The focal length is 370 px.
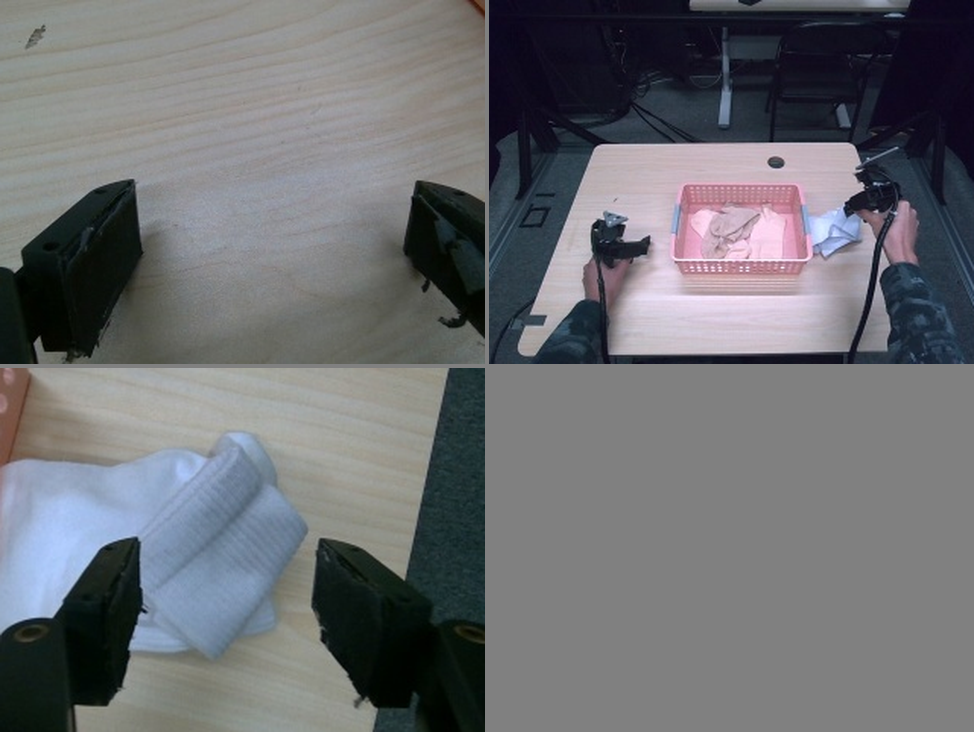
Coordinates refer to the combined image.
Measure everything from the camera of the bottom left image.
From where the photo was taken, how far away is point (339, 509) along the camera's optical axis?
20.7 centimetres

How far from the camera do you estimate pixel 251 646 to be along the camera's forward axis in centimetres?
20.1

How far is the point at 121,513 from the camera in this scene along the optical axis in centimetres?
18.6

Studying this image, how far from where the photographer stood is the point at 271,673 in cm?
20.2

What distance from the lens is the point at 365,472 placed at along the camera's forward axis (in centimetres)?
20.9

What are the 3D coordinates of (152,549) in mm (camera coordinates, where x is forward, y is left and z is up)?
(160, 40, 0)

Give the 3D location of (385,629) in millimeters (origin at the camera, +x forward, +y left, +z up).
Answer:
(75, -27, -15)

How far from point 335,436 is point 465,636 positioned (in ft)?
0.517

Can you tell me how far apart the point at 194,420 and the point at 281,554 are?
0.291 feet

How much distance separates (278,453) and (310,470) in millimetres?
20

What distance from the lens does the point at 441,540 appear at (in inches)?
34.64

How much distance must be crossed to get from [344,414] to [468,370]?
2.868 ft

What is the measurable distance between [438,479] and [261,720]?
0.835 metres

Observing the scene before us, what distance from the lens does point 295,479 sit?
0.205 m

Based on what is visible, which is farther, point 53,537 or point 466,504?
point 466,504

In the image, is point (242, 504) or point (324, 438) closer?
point (242, 504)

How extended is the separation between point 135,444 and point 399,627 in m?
0.167

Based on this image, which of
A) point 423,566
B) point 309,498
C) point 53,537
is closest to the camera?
point 53,537

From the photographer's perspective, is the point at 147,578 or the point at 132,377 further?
the point at 132,377

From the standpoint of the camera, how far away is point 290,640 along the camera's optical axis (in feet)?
0.666

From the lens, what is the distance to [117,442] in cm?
19.5

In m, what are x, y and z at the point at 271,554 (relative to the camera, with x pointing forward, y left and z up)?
(0.175, -0.013, -0.002)

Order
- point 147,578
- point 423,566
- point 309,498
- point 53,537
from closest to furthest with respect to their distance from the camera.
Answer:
point 147,578, point 53,537, point 309,498, point 423,566
